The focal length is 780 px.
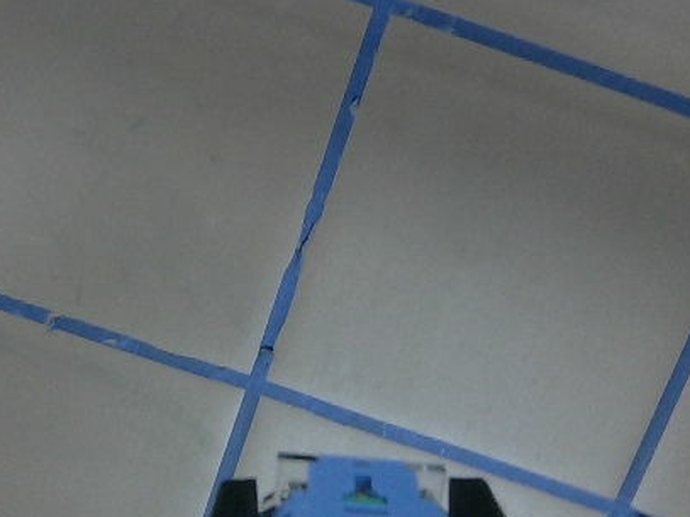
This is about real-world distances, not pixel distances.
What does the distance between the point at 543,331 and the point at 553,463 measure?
0.086 meters

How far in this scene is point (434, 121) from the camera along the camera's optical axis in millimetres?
456

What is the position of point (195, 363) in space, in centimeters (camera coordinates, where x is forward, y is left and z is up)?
(48.3, 9.3, -6.5)

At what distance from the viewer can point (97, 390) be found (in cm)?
48.6

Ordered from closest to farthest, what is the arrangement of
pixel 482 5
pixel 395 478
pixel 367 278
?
pixel 395 478 < pixel 482 5 < pixel 367 278

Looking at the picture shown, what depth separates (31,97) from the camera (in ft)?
1.473

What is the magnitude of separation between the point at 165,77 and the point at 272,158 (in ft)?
0.256

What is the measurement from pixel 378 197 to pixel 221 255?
10.1cm

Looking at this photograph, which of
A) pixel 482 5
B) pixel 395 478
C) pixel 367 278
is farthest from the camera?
pixel 367 278

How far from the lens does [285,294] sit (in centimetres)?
47.5

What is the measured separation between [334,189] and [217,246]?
0.079 m

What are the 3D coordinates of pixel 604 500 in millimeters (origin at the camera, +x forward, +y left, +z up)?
(505, -162, -152)

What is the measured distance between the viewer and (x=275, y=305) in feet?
1.563

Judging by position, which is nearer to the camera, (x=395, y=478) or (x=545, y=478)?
(x=395, y=478)

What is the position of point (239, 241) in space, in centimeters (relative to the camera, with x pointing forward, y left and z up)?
(46.8, 6.3, 1.0)

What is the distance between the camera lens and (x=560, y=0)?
444mm

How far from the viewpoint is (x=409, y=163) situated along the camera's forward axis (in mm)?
460

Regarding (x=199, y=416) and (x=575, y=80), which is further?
(x=199, y=416)

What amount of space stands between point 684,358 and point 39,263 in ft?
1.296

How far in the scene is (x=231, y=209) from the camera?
0.464 m

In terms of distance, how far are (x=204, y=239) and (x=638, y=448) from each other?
29.6cm

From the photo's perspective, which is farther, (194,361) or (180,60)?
(194,361)

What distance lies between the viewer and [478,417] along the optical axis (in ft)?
1.617
